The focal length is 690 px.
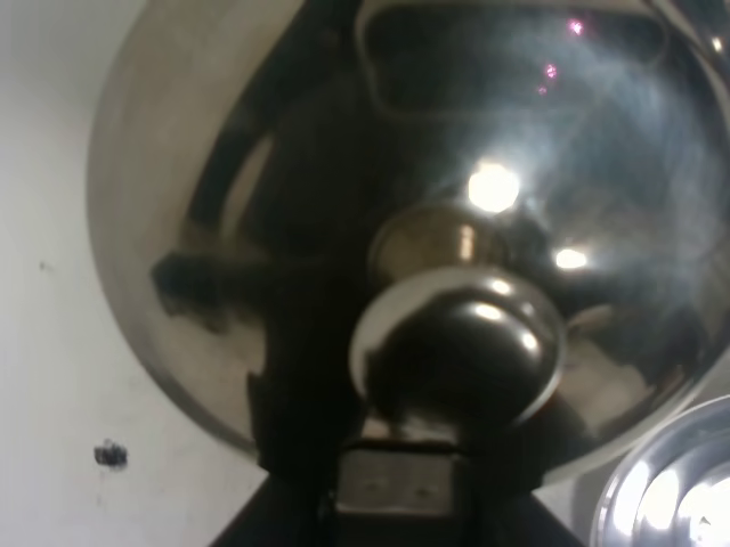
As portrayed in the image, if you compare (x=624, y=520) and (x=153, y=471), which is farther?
(x=153, y=471)

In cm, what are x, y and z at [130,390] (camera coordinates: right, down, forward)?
(-7.4, 3.4, 21.5)

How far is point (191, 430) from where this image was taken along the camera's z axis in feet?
0.707

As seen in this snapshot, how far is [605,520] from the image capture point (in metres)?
0.192

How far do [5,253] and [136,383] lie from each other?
0.055 metres

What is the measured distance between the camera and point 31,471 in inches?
8.96

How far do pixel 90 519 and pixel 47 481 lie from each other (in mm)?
19

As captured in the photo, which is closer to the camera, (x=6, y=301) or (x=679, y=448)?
(x=679, y=448)

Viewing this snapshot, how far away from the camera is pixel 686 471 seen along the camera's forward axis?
18.4cm

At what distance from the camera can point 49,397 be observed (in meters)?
0.220

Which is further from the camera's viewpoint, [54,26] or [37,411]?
[37,411]

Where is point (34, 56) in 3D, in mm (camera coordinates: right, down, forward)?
(-94, -62, 195)

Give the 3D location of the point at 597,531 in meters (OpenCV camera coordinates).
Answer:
(0.063, 0.070, 0.195)

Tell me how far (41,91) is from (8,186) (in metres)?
0.030

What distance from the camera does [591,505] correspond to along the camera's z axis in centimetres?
20.0

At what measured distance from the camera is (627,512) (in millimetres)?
189

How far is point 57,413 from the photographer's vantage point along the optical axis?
0.725 feet

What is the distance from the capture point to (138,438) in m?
0.219

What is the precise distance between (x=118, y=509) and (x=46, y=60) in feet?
0.458

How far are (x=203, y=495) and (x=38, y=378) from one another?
0.063m
